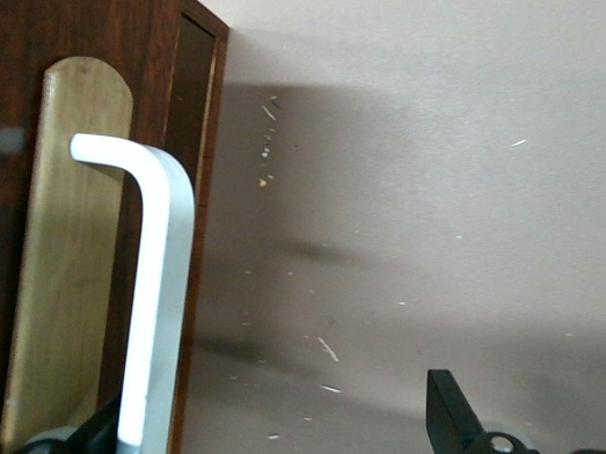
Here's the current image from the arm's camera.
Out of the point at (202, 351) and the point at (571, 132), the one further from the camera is the point at (202, 351).
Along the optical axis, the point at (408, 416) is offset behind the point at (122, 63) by 4 in.
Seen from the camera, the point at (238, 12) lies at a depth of 11 in.
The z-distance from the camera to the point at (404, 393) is 10 in.
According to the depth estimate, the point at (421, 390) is 9 in from the camera.
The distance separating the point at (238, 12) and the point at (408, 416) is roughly 10 in.
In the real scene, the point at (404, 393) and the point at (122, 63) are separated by 8 in, point to point.
